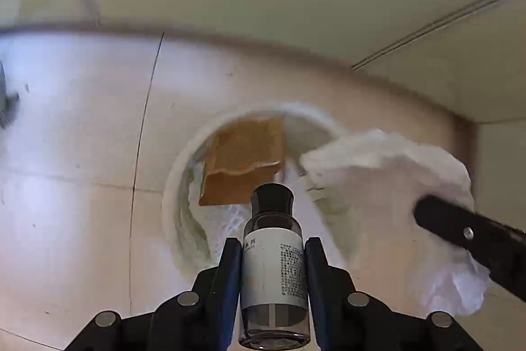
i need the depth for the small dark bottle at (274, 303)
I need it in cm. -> 9.3 cm
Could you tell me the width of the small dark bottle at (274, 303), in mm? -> 24 mm
